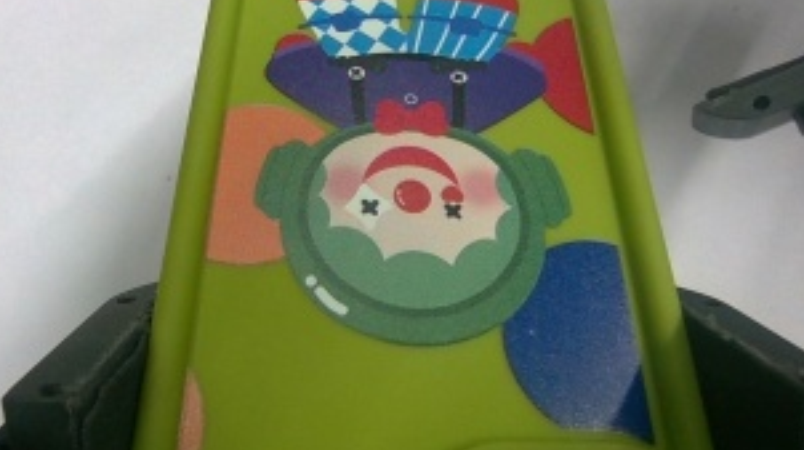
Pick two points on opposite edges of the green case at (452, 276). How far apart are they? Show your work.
Physical span ≈ 6.6 cm
Edge pixels: (163, 276), (669, 276)
Span in pixels = 669 - 163 = 506 px
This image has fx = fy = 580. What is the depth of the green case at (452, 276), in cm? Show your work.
Distance = focal length * physical span / span in pixels = 580 * 6.6 / 506 = 7.6 cm
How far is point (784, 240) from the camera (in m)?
0.18
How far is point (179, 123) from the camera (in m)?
0.18
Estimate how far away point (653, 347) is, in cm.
7.2
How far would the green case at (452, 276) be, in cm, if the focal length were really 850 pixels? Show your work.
Distance = focal length * physical span / span in pixels = 850 * 6.6 / 506 = 11.1 cm
